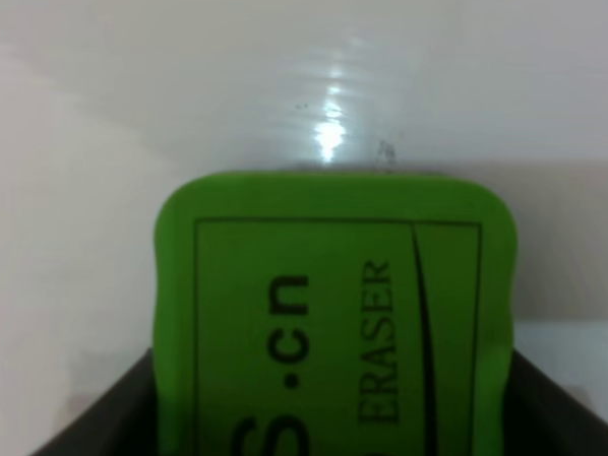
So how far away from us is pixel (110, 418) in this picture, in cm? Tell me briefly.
Looks like 9.0 centimetres.

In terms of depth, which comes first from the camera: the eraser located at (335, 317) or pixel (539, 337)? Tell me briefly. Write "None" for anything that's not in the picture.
That's the eraser located at (335, 317).

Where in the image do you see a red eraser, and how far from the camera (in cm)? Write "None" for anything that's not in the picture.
None

